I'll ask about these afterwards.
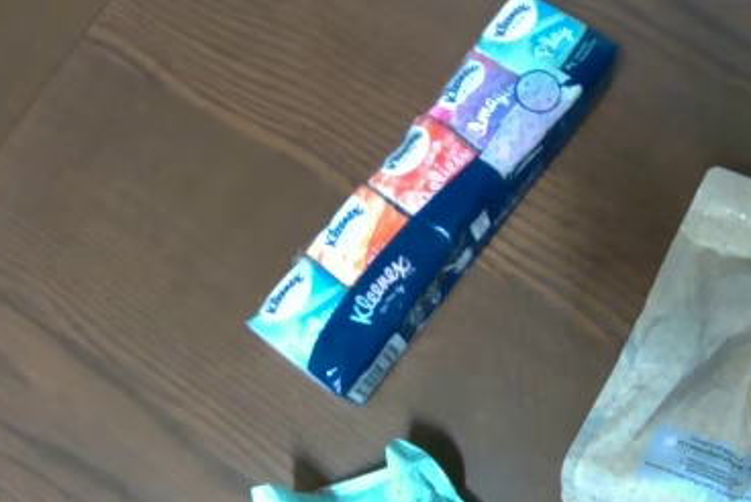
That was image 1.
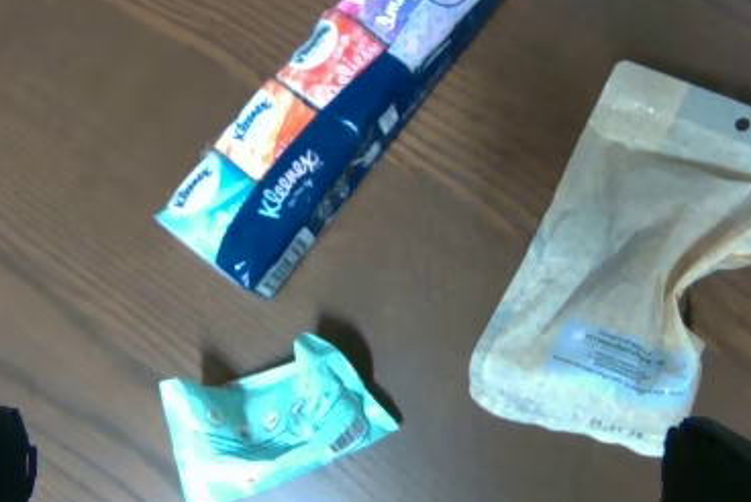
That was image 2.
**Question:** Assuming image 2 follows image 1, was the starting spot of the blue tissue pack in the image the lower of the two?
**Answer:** yes

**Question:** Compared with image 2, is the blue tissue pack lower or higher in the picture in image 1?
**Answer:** lower

